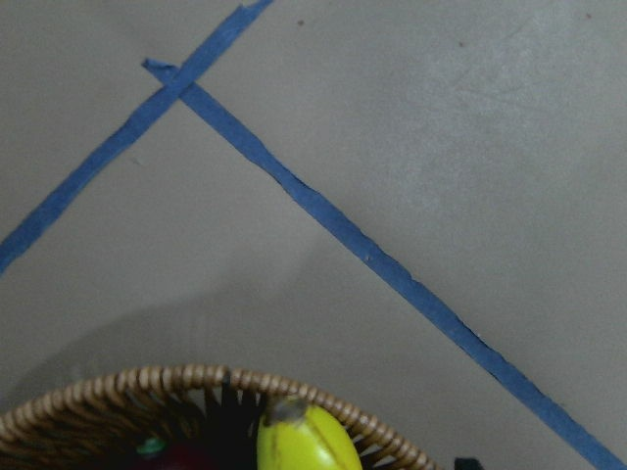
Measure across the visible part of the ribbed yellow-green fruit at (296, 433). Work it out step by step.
True size ≈ 2.7 cm
Edge pixels: (258, 433), (347, 433)
Apparent size = 347 - 258 = 89 px
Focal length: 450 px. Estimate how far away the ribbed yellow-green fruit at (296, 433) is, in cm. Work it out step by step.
Depth = focal length × true size / apparent size = 450 × 2.7 / 89 = 13.7 cm
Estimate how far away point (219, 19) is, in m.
0.201
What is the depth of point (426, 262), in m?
0.201
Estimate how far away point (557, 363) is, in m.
0.202
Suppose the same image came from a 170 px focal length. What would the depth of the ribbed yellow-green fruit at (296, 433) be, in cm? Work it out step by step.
Depth = focal length × true size / apparent size = 170 × 2.7 / 89 = 5.2 cm
